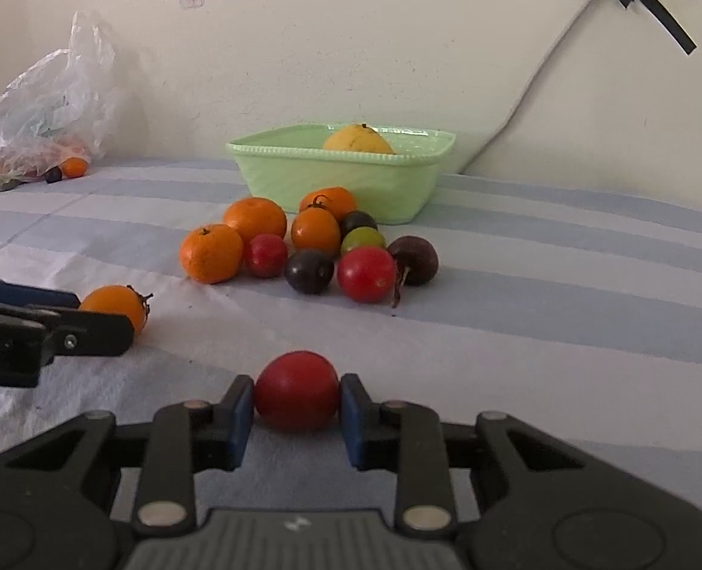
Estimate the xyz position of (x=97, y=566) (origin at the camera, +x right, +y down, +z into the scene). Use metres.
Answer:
(-0.029, 0.034, 0.039)

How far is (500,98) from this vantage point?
1.394ft

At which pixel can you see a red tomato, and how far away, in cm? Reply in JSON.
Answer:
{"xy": [296, 390], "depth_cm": 13.3}

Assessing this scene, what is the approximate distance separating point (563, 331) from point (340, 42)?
38.5 centimetres

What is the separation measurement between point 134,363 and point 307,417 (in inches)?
3.73

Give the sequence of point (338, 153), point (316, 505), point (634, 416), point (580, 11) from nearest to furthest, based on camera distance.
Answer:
1. point (316, 505)
2. point (634, 416)
3. point (338, 153)
4. point (580, 11)

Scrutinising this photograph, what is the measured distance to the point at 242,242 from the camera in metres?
0.244

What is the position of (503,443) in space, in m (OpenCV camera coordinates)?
(0.030, 0.030, 0.078)

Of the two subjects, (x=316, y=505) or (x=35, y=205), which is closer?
(x=316, y=505)

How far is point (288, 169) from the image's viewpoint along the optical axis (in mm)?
307

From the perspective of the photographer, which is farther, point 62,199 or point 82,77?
point 82,77

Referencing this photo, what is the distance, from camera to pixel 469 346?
0.195 meters

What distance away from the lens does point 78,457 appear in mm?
64

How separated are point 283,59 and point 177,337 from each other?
38.3 centimetres

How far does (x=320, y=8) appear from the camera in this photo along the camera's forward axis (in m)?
0.420

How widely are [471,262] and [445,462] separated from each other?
0.201 meters

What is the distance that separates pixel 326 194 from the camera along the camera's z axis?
0.285 metres

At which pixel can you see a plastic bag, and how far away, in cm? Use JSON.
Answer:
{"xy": [47, 129], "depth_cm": 45.0}

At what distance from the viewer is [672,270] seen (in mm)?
260
